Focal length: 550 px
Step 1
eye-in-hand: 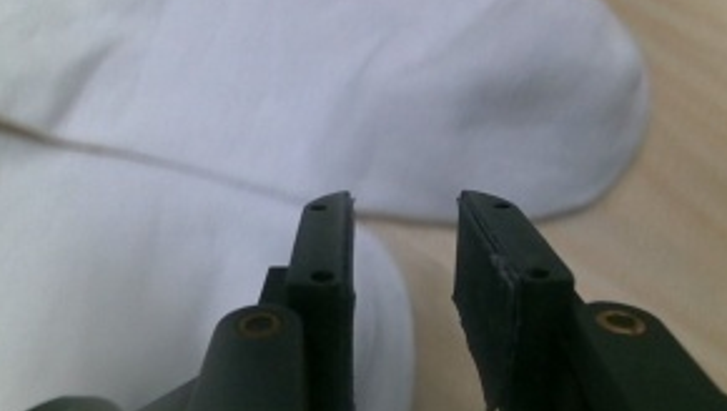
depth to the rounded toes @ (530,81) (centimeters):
14.7
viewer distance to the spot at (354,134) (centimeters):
14.7
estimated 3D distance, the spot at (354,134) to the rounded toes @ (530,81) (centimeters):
4.9
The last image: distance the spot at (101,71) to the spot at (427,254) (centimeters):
10.6
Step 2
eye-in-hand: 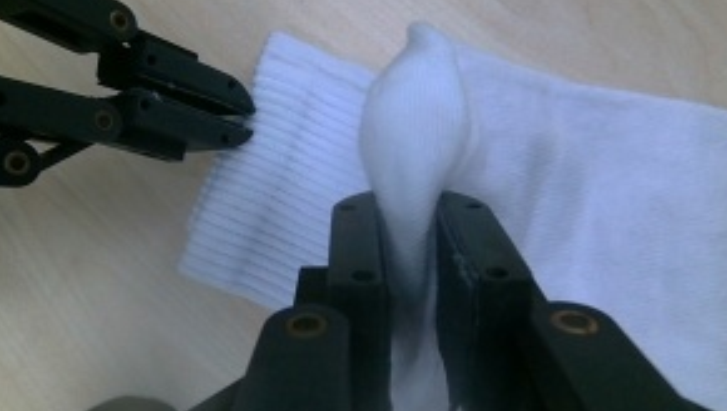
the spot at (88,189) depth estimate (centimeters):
19.5
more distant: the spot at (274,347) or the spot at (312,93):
spot at (312,93)
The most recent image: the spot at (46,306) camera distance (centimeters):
19.5
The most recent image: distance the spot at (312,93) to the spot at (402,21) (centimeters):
3.8
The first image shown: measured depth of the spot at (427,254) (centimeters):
13.9
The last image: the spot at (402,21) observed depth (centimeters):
17.6
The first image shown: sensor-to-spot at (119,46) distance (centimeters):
15.6
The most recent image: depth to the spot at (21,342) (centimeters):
19.6
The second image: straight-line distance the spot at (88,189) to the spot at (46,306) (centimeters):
4.5
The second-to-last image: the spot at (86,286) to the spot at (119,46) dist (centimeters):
6.9
